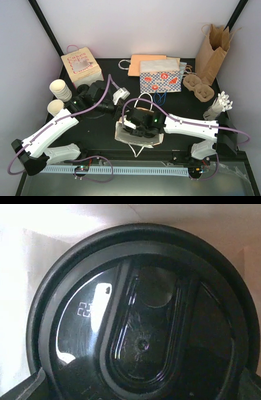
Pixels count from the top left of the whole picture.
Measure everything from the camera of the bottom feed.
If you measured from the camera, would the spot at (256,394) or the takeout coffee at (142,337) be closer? The spot at (256,394)
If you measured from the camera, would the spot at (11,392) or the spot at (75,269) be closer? The spot at (11,392)
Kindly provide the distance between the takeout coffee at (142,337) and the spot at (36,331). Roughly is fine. About 0.04 metres
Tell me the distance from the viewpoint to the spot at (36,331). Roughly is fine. About 0.11 metres
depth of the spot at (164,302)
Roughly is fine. About 0.10 metres
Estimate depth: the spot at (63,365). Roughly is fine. About 0.10 metres
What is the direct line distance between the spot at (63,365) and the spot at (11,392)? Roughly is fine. About 0.03 metres
